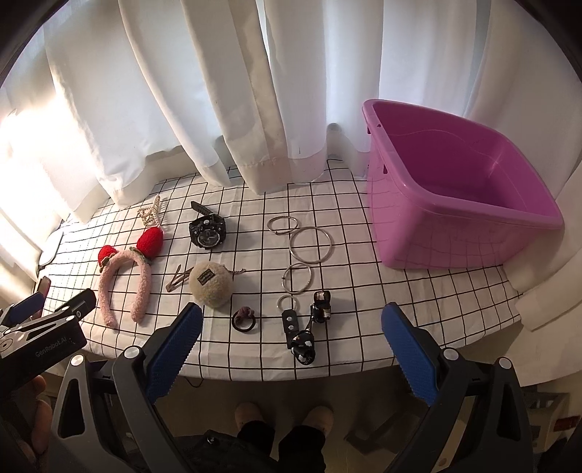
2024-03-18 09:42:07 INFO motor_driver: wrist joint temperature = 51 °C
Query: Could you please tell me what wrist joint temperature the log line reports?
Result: The log line reports a wrist joint temperature of 51 °C.
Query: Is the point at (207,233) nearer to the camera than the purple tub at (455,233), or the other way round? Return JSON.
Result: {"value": "purple tub"}
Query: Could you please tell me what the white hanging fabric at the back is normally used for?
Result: It is normally used to cover a window and give privacy or soften the light.
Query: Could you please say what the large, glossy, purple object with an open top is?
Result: A plastic tub
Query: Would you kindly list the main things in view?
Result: There is a table with a grid pattern holding a tub, a fluffy ball, several thin rings and some small dark and red items, with curtains behind it and black gripper parts in front.
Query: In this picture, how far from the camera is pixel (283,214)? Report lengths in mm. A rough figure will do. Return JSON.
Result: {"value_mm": 415}
